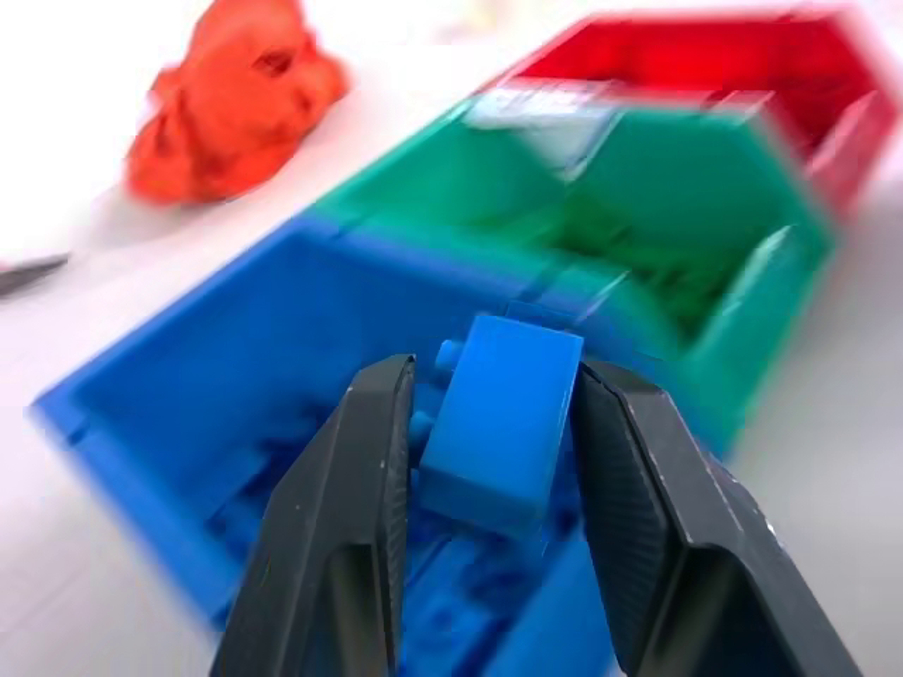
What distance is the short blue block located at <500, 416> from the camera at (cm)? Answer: about 8.5 centimeters
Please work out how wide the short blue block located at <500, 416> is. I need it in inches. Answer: about 0.8 inches
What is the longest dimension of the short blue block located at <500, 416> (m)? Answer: about 0.035 meters
